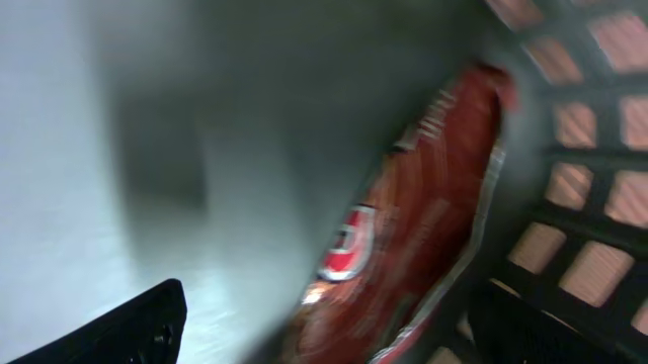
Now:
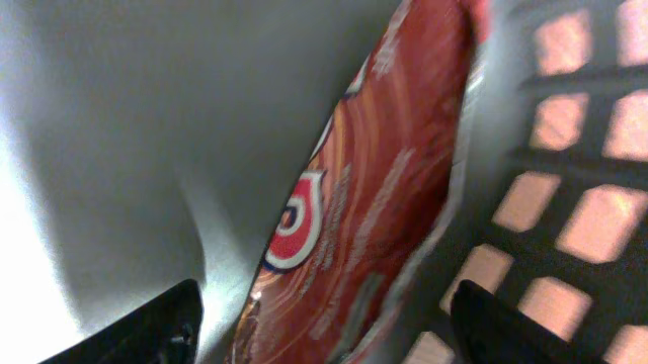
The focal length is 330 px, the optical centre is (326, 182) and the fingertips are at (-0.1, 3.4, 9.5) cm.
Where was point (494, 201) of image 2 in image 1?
[510, 242]
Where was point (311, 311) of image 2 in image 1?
[355, 316]
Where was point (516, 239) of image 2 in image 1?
[526, 275]
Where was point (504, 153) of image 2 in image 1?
[522, 203]
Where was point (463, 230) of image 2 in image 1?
[482, 264]
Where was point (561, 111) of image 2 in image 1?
[573, 177]
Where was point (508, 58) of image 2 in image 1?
[534, 126]
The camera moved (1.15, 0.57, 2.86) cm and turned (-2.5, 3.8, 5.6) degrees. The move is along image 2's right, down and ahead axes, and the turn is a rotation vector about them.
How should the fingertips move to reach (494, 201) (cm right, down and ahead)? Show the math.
In image 1: (510, 242)
Lens distortion: small
Corrected for the turn = (510, 242) rotated by (2.5, -3.8, -5.6) degrees = (485, 209)
Disparity in x = 485 − 494 = -9 px, too small to triangulate
Depth by eye ≈ 11.8 cm
Right of the camera = (x − centre x) × depth / focal length = (494 − 326) × 11.8 / 330 = 6.0 cm
Down from the camera = (y − centre y) × depth / focal length = (201 − 182) × 11.8 / 330 = 0.7 cm
Offset = (right, down, depth) − fingertips = (6.0, 0.7, 11.8) − (-0.1, 3.4, 9.5) = (6.1, -2.7, 2.3) cm
Would closing now pinch that exact spot? no
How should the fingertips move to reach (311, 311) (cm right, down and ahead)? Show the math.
In image 1: (355, 316)
Lens distortion: small
Corrected for the turn = (355, 316) rotated by (2.5, -3.8, -5.6) degrees = (345, 297)
Disparity in x = 345 − 311 = 34 px
Pixels from centre = 345 − 326 = 19 px
Depth = (focal length × move right − pixels from centre × move ahead) / disparity = (330 × 1.15 − 19 × 2.86) / 34 = (379.5 − 54.34) / 34 = 325.16 / 34 = 9.6 cm
Right of the camera = (x − centre x) × depth / focal length = (311 − 326) × 9.6 / 330 = -0.4 cm
Down from the camera = (y − centre y) × depth / focal length = (311 − 182) × 9.6 / 330 = 3.8 cm
Offset = (right, down, depth) − fingertips = (-0.4, 3.8, 9.6) − (-0.1, 3.4, 9.5) = (-0.3, 0.4, 0.1) cm
Would closing now pinch that exact spot? yes
